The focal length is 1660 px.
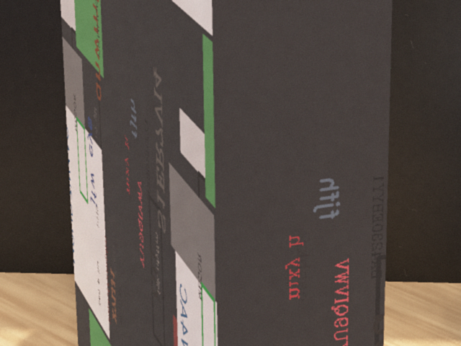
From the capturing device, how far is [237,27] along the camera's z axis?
43.5 centimetres

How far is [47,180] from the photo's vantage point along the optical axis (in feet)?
2.379

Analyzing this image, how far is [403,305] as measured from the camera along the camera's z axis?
708 millimetres

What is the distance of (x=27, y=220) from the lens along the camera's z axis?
28.86 inches

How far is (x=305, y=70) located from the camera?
44.6 cm

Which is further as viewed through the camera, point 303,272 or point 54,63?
point 54,63

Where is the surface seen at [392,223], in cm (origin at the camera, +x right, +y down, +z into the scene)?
(7.0, 2.2, 72.0)

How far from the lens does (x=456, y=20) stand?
68.4cm

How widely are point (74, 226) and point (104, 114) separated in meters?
0.084

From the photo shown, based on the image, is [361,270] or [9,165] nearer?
[361,270]

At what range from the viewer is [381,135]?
46.1cm

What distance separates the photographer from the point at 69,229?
733mm

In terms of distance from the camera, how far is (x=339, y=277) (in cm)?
47.3

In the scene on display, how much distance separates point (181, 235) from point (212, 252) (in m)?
0.031

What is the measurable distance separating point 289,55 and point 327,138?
1.07 inches

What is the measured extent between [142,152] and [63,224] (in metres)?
0.219

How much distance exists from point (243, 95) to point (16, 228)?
0.311 m

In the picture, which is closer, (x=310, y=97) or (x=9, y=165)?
(x=310, y=97)

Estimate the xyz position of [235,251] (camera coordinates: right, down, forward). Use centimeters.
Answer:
(0.1, 2.2, 45.9)

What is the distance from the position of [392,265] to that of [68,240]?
0.469 ft

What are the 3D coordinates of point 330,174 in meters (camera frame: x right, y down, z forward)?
(0.028, 0.001, 0.460)
